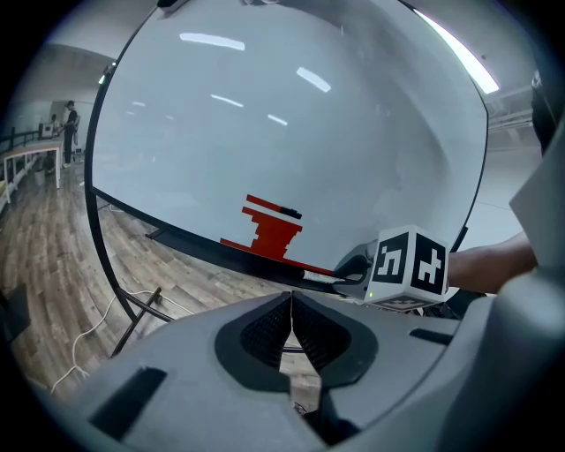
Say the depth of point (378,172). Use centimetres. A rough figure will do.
20 cm.
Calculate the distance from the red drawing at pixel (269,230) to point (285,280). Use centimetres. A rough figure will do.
10 cm.
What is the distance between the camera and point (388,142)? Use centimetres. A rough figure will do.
18 cm.
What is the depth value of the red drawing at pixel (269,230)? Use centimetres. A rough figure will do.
22 cm.
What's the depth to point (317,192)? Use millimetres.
207 mm.
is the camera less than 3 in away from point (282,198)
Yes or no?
No.
